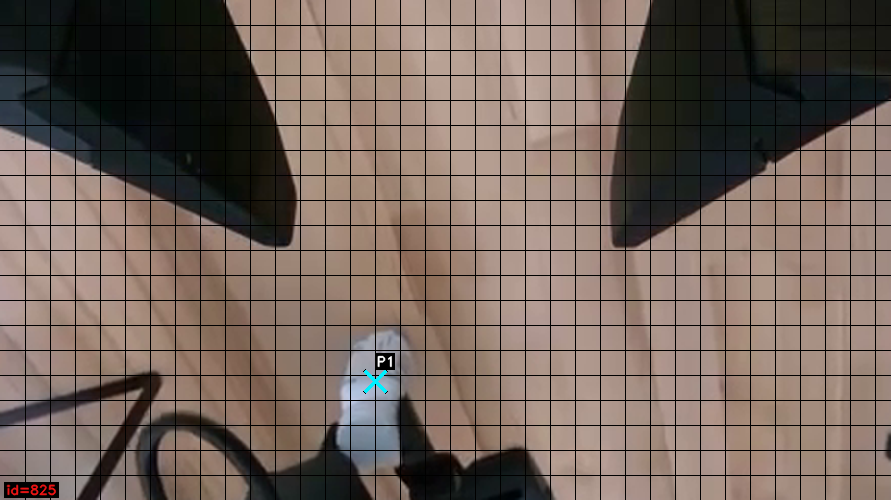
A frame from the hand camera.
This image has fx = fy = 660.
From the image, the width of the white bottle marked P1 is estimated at 35 mm.
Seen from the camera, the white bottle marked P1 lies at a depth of 392 mm.
